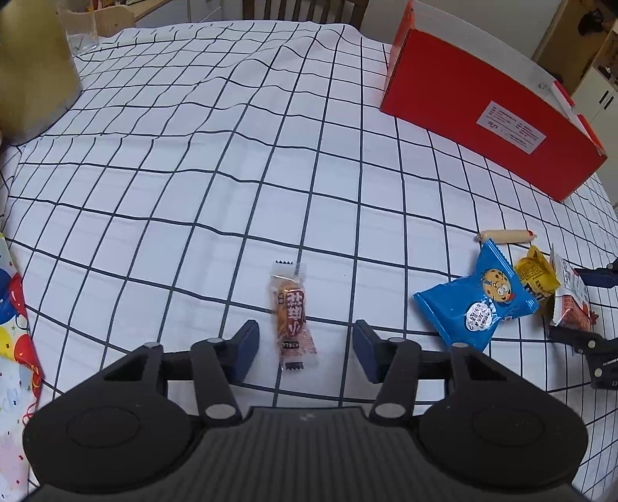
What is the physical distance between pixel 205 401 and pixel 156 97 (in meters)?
0.326

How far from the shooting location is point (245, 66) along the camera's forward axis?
0.290 metres

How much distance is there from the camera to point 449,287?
0.184 metres

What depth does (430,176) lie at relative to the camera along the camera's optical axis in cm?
24.7

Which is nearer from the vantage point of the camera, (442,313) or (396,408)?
(396,408)

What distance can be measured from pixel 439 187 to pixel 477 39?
31.1 centimetres

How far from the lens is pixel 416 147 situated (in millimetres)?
263

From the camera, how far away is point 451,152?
0.270m

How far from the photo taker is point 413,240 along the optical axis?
0.212 meters

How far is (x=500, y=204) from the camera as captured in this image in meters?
0.248

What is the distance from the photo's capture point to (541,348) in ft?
0.602

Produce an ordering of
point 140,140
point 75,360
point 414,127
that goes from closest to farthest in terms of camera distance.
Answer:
point 75,360 < point 140,140 < point 414,127

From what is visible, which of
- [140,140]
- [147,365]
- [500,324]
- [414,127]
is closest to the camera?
[147,365]

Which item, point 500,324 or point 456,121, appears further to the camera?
point 456,121

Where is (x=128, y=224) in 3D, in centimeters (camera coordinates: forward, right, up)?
(18.9, -13.4, 2.5)

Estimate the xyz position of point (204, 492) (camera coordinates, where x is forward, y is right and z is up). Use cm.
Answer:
(3.5, -1.8, -4.1)

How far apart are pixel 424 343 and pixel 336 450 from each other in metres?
0.150

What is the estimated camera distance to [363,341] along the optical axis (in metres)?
0.123

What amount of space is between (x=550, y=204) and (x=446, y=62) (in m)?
0.228

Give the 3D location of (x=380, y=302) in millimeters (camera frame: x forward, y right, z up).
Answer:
(187, 50, -30)

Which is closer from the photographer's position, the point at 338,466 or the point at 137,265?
the point at 338,466

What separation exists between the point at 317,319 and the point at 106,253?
0.527ft

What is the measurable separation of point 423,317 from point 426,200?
0.104 m
